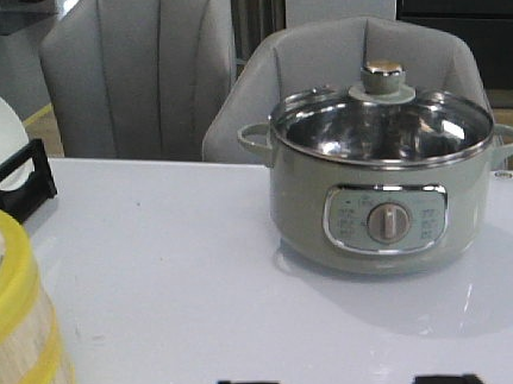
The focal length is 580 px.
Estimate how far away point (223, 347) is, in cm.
53.6
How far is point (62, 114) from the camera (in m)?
1.425
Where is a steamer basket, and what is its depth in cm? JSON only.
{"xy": [17, 376], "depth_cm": 38.7}
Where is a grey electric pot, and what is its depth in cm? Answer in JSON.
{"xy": [380, 163], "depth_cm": 53.8}
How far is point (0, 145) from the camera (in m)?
0.718
